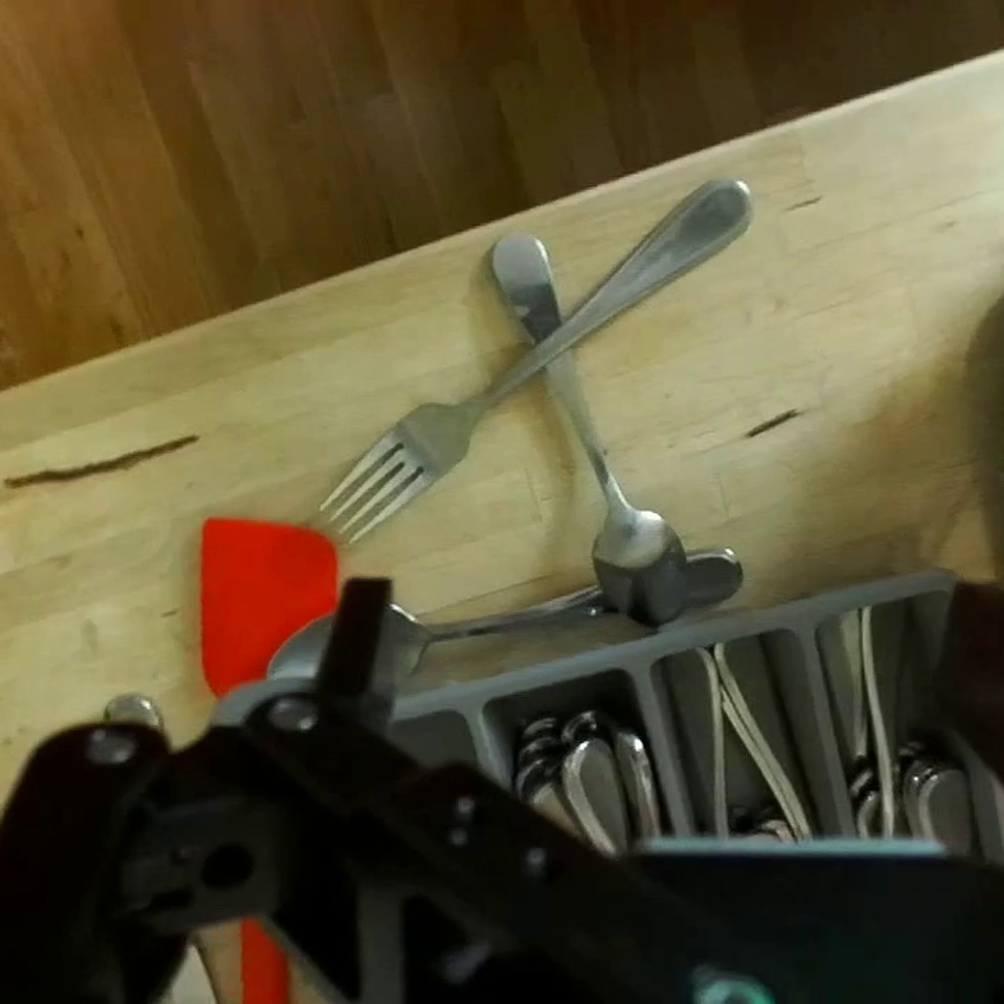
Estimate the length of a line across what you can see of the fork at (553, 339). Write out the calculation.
Actual span ≈ 20.7 cm
Opposite edges: (323, 528), (744, 185)
Span in pixels = √((744 - 323)² + (528 - 185)²) = 543 px
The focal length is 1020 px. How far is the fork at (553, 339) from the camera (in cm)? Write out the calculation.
Depth = focal length · actual span / span in pixels = 1020 · 20.7 / 543 = 38.9 cm
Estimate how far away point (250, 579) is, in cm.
41.5
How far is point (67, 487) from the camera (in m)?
0.414
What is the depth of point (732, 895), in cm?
9.0
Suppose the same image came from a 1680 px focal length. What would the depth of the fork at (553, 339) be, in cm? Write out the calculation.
Depth = focal length · actual span / span in pixels = 1680 · 20.7 / 543 = 64.0 cm
